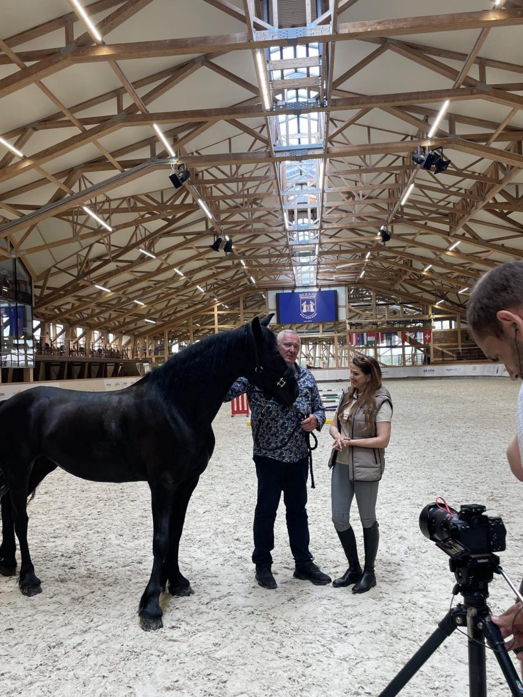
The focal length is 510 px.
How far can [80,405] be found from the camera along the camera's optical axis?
302 centimetres

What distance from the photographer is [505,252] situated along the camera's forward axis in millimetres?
19024

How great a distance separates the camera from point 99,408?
9.75 ft

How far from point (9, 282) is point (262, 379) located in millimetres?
18277

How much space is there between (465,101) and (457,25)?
15.2ft

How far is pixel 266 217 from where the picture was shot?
850 inches

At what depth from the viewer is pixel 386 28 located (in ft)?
22.5

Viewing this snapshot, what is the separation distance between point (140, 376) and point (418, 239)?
55.1 ft

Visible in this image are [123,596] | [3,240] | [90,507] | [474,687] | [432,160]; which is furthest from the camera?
[3,240]

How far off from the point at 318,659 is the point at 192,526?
6.88 ft

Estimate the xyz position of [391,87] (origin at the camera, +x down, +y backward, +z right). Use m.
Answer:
(-5.52, -10.90, 2.74)

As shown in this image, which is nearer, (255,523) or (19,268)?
(255,523)

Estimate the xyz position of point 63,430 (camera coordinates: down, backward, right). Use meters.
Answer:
(0.49, -2.98, -1.18)

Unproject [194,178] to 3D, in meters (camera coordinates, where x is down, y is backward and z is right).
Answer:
(-4.85, -14.52, -1.91)

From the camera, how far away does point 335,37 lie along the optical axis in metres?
6.95

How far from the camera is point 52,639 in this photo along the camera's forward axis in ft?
8.23

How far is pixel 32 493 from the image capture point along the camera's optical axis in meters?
3.38

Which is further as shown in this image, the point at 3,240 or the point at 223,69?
the point at 3,240

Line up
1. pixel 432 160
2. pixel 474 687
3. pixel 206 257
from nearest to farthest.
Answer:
pixel 474 687
pixel 432 160
pixel 206 257

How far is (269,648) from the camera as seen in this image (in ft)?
7.88

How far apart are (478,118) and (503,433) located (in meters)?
7.47

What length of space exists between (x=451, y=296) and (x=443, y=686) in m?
32.3
